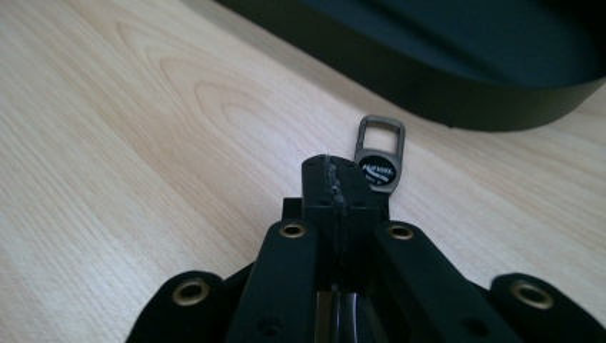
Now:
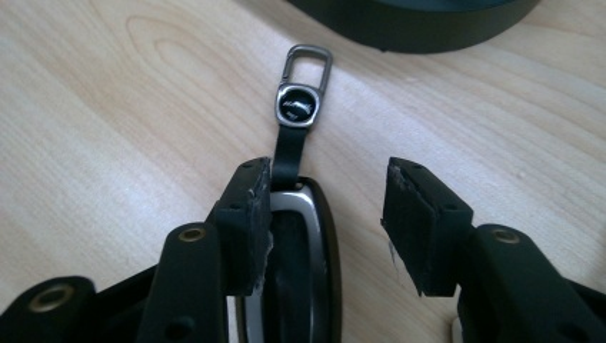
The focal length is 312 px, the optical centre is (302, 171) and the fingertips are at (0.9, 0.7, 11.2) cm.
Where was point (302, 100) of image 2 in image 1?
[380, 165]
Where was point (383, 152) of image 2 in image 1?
[466, 222]
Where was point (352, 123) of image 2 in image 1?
[429, 192]
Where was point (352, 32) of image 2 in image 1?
[420, 108]
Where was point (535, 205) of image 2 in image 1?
out of view
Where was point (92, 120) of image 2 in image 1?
[145, 174]
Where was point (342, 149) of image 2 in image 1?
[422, 218]
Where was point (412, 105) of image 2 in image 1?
[488, 177]
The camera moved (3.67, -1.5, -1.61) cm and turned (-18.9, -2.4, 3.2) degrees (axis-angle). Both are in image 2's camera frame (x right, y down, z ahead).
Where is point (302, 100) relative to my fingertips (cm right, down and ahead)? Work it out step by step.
Same point in image 1: (380, 165)
Lens distortion: small
With the camera's turn undone = (380, 165) rotated by (18.9, 2.4, -3.2) degrees = (396, 51)
Disparity in x = 396 - 302 = 94 px
Pixels from centre = 396 - 302 = 94 px
Depth = (focal length · move right - pixels from centre · move ahead) / disparity = (312 · 3.67 - 94 · (-1.61)) / 94 = (1145.04 - (-151.34)) / 94 = 1296.38 / 94 = 13.8 cm
Right of the camera = (x - centre x) · depth / focal length = (302 - 302) · 13.8 / 312 = 0.0 cm
Down from the camera = (y - centre y) · depth / focal length = (100 - 171) · 13.8 / 312 = -3.1 cm
Offset = (right, down, depth) - fingertips = (0.0, -3.1, 13.8) - (0.9, 0.7, 11.2) = (-0.9, -3.8, 2.6) cm
If I closed now, would that point be between the fingertips? no
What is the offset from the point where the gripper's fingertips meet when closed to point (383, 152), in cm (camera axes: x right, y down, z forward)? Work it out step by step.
Same point in image 1: (466, 222)
Lens distortion: small
With the camera's turn undone = (466, 222) rotated by (18.9, 2.4, -3.2) degrees = (484, 108)
Disparity in x = 484 - 383 = 101 px
Pixels from centre = 484 - 302 = 182 px
Depth = (focal length · move right - pixels from centre · move ahead) / disparity = (312 · 3.67 - 182 · (-1.61)) / 101 = (1145.04 - (-293.02)) / 101 = 1438.06 / 101 = 14.2 cm
Right of the camera = (x - centre x) · depth / focal length = (383 - 302) · 14.2 / 312 = 3.7 cm
Down from the camera = (y - centre y) · depth / focal length = (152 - 171) · 14.2 / 312 = -0.9 cm
Offset = (right, down, depth) - fingertips = (3.7, -0.9, 14.2) - (0.9, 0.7, 11.2) = (2.8, -1.6, 3.0) cm
If I closed now, would that point be between the fingertips? no
